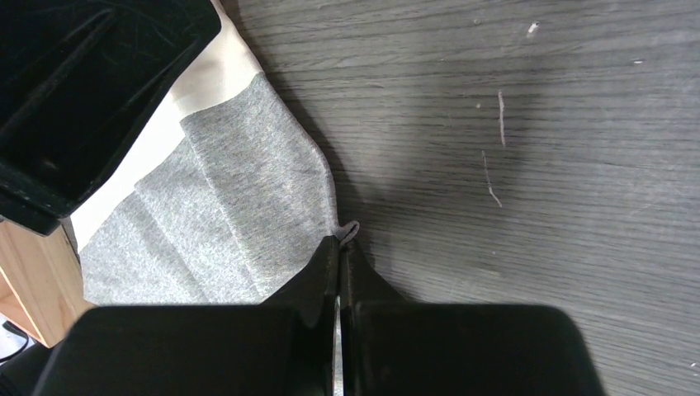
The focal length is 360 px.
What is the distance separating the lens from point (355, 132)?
0.14m

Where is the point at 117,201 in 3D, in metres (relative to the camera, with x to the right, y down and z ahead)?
(-0.152, -0.001, 0.236)

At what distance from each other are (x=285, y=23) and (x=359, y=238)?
90 mm

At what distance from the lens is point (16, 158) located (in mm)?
80

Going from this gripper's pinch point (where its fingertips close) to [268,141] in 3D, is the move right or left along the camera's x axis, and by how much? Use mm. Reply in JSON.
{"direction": "left", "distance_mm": 29}

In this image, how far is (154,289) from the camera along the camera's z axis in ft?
0.82

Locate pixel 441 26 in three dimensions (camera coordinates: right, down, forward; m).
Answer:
(0.029, -0.053, 0.107)

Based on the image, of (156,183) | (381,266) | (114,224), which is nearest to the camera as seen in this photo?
(381,266)

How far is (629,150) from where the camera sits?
0.10 meters

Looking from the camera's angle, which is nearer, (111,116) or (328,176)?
(111,116)

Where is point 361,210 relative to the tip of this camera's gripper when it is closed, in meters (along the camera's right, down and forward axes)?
(0.010, -0.015, 0.001)

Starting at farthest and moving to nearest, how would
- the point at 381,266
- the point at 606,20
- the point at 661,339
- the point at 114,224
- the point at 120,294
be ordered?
the point at 120,294, the point at 114,224, the point at 381,266, the point at 661,339, the point at 606,20

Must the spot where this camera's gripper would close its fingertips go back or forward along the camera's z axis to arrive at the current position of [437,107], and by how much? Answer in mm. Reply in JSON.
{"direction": "back", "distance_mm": 32}

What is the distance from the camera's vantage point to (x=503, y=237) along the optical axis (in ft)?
0.41

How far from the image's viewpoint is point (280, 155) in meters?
0.15

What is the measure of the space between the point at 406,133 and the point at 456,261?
0.05 meters

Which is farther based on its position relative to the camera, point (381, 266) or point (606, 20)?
point (381, 266)

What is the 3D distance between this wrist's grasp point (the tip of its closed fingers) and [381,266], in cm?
2.3

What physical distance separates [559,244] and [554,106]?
0.05 metres

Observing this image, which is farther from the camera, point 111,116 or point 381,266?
point 381,266

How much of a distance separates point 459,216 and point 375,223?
35 mm

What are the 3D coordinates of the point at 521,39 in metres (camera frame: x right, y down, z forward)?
(0.049, -0.046, 0.099)

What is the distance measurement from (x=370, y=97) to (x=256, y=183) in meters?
0.07

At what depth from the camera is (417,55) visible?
0.372 feet

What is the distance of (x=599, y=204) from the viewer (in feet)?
0.35

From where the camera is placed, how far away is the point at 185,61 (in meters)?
0.12

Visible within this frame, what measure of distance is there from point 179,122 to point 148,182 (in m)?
0.07
